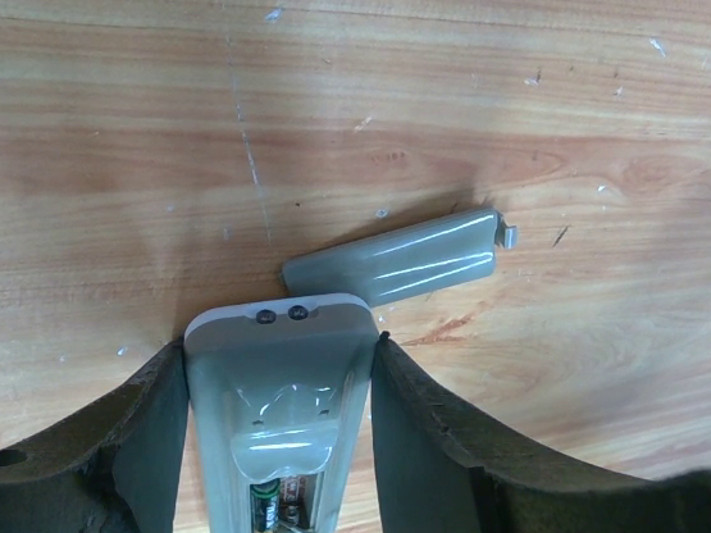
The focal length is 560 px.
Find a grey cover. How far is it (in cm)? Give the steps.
Location: (397, 258)
Edges: (290, 293), (516, 233)
Span in pixels = √((516 − 290)² + (293 − 233)²) = 234 px
Physical span ≈ 6.4 cm
Depth = focal length × physical span / span in pixels = 560 × 6.4 / 234 = 15.3 cm
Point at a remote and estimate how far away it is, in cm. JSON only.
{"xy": [277, 385], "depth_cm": 13.9}
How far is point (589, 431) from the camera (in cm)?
27.5
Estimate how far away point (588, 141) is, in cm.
14.4
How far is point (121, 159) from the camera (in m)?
0.11
